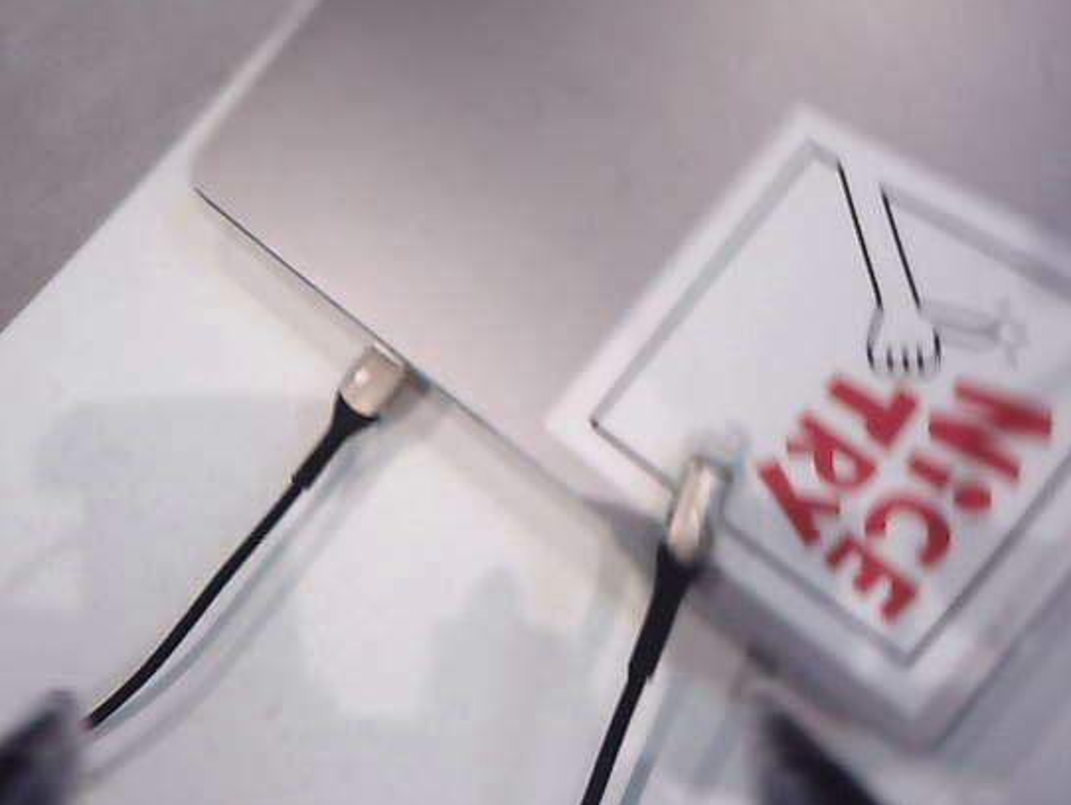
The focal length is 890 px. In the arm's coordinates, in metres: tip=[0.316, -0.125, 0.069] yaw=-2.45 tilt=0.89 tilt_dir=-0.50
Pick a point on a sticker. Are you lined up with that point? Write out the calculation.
Sticker: pixel (892, 343)
Where the gripper would land, going straight down: (639, 699)
Gap right in the picture ≈ 0.053 m
Gap up in the picture ≈ 0.069 m
Picture right, in the arm's axes = (cos(yaw), sin(yaw)) = (cos(-2.45), sin(-2.45)) = (-0.770, -0.638)
Picture up, in the arm's axes = (-sin(yaw), cos(yaw)) = (0.638, -0.770)
Move = gap right * picture right + gap up * picture up = 0.053 * (-0.770, -0.638) + 0.069 * (0.638, -0.770) = (0.003, -0.087) m
New position = tip + move = (0.316, -0.125) + (0.003, -0.087) = (0.319, -0.212) m
Distance to move = sqrt(0.003^2 + (-0.087)^2) = 0.087 m
Lined up (within 0.02 m)? 0.087 >= 0.02, so no
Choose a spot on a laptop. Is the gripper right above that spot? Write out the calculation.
Laptop: pixel (662, 173)
Where the gripper would land, going straight down: (639, 699)
Gap right in the picture ≈ 0.010 m
Gap up in the picture ≈ 0.112 m
Picture right, in the arm's axes = (cos(yaw), sin(yaw)) = (cos(-2.45), sin(-2.45)) = (-0.770, -0.638)
Picture up, in the arm's axes = (-sin(yaw), cos(yaw)) = (0.638, -0.770)
Move = gap right * picture right + gap up * picture up = 0.010 * (-0.770, -0.638) + 0.112 * (0.638, -0.770) = (0.064, -0.093) m
New position = tip + move = (0.316, -0.125) + (0.064, -0.093) = (0.380, -0.218) m
Distance to move = sqrt(0.064^2 + (-0.093)^2) = 0.113 m
Lined up (within 0.02 m)? 0.113 >= 0.02, so no
